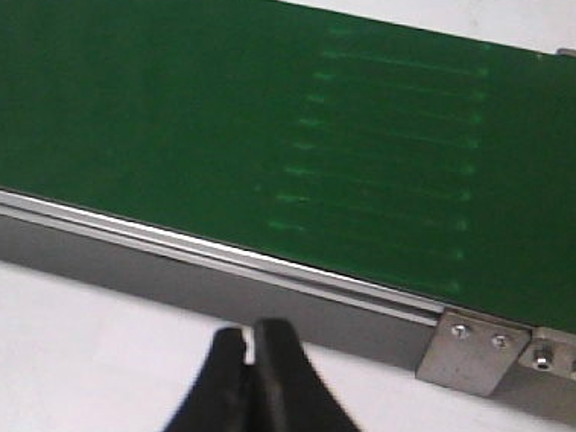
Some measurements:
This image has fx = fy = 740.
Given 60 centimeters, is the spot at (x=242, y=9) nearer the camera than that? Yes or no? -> Yes
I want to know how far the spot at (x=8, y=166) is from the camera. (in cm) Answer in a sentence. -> Judging by eye, the spot at (x=8, y=166) is 31.6 centimeters from the camera.
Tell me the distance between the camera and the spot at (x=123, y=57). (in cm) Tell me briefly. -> The depth of the spot at (x=123, y=57) is 35.0 centimeters.
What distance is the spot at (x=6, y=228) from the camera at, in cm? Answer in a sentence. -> Relative to the camera, the spot at (x=6, y=228) sits at a depth of 33.3 centimeters.
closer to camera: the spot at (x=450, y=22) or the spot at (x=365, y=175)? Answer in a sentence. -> Of the spot at (x=365, y=175) and the spot at (x=450, y=22), the one nearer the lens is the spot at (x=365, y=175).
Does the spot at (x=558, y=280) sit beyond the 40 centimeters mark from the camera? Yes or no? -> No
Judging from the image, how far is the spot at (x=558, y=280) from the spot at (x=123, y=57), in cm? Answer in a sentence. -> The straight-line distance between the spot at (x=558, y=280) and the spot at (x=123, y=57) is 21.5 centimeters.
